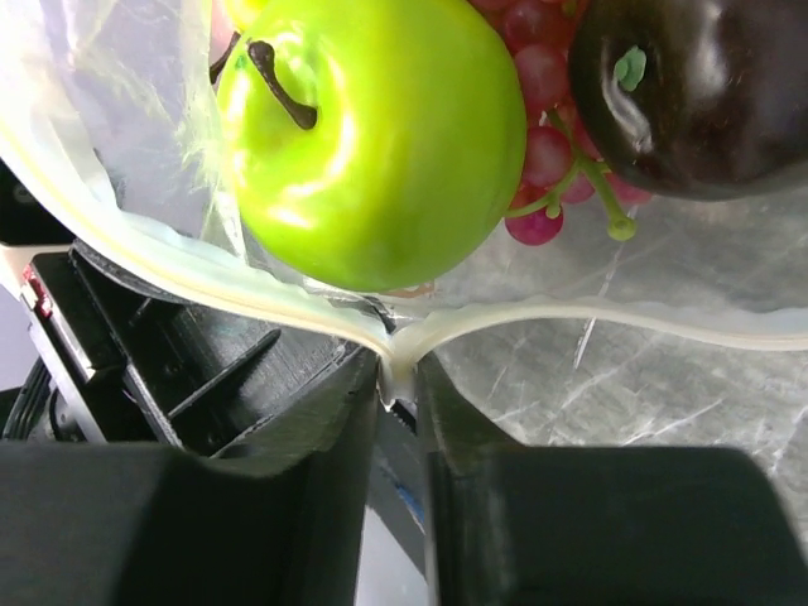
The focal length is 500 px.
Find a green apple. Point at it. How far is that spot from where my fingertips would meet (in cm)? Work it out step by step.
Where the fingertips would meet: pixel (396, 362), depth ~ 14.9 cm
Green apple: pixel (374, 123), depth ~ 10.1 cm
Ahead = object depth - fingertip depth = 10.1 - 14.9 = -4.8 cm
Right of the fingertips ~ -0.3 cm
Down from the fingertips ~ -5.5 cm
Distance = sqrt(ahead**2 + right**2 + down**2) = sqrt((-4.8)**2 + (-0.3)**2 + (-5.5)**2) = 7.3 cm
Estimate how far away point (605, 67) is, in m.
0.107
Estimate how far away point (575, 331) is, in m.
0.220
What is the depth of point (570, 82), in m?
0.121
